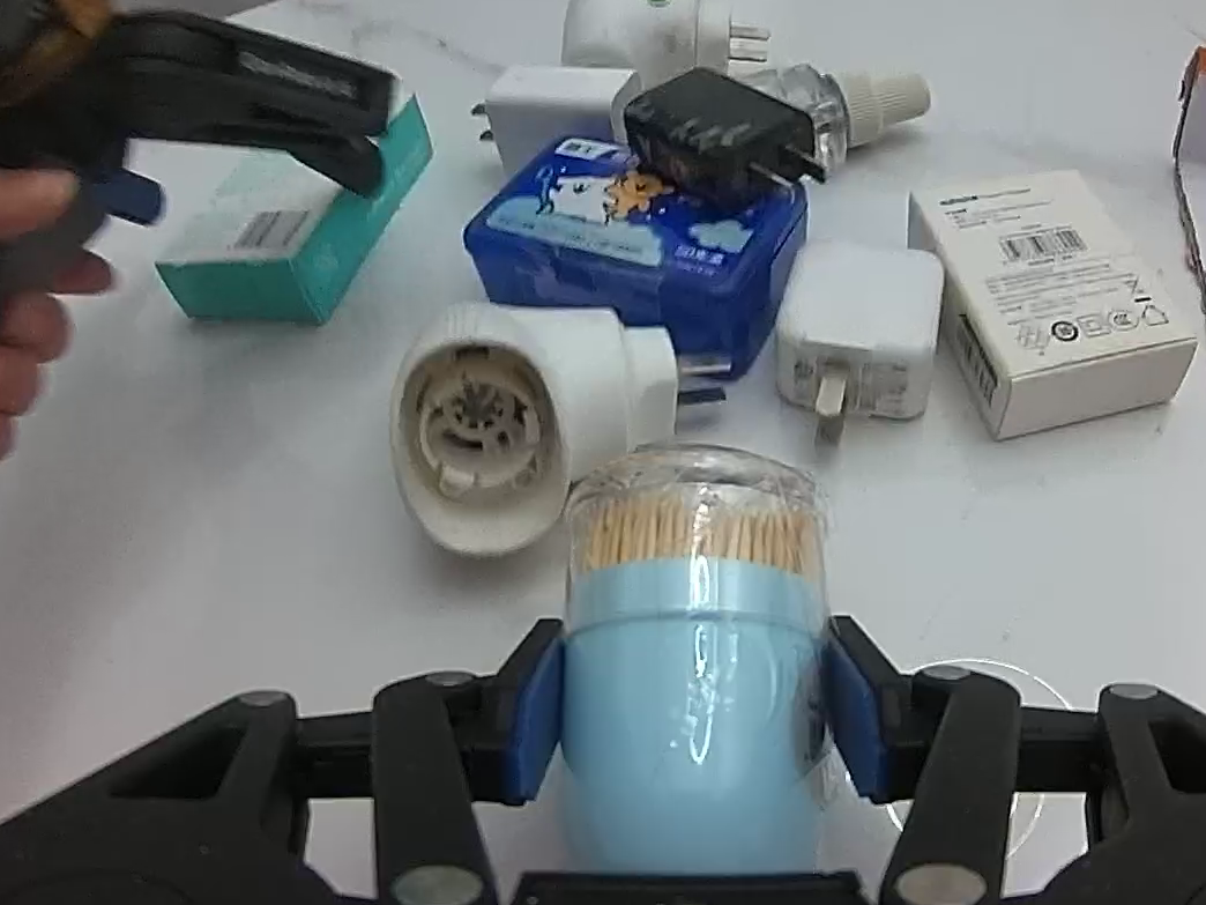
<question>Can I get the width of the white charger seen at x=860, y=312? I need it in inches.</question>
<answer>Maybe 1.5in.</answer>
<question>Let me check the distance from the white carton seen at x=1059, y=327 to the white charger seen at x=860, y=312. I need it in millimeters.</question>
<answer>Around 52mm.</answer>
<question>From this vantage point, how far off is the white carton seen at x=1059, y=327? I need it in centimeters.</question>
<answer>Maybe 20.3cm.</answer>
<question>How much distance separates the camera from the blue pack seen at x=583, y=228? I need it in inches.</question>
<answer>Somewhere near 9.3in.</answer>
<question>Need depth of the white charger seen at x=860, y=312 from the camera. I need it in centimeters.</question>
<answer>Roughly 21.2cm.</answer>
